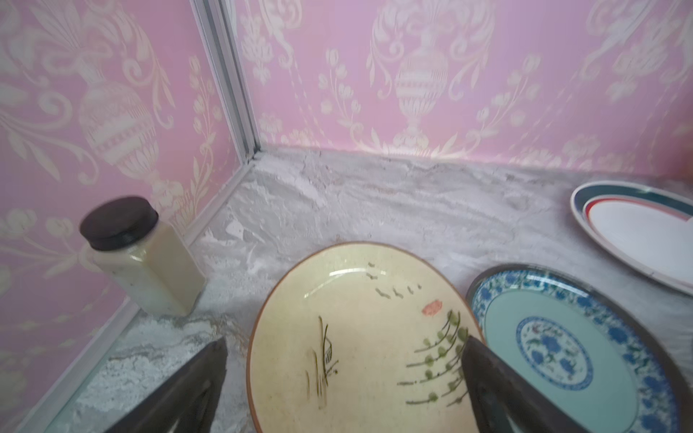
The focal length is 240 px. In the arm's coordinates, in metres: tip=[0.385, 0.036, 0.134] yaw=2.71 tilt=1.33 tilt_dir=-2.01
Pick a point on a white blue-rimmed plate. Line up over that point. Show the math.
White blue-rimmed plate: at (561, 334)
Spot straight below the gripper: (340, 425)
Offset right in the picture ≈ 0.196 m
Offset up in the picture ≈ 0.057 m
Picture right, in the arm's axes = (cos(yaw), sin(yaw)) = (cos(2.71), sin(2.71)) = (-0.908, 0.418)
Picture up, in the arm's axes = (-sin(yaw), cos(yaw)) = (-0.418, -0.908)
Move = offset right × picture right + offset up × picture up = 0.196 × (-0.908, 0.418) + 0.057 × (-0.418, -0.908) = (-0.202, 0.030) m
New position = tip + move = (0.385, 0.036) + (-0.202, 0.030) = (0.183, 0.066) m
Distance to move = √((-0.202)² + 0.030²) = 0.204 m
Lined up before the move (within 0.02 m)? 0.204 ≥ 0.02, so no
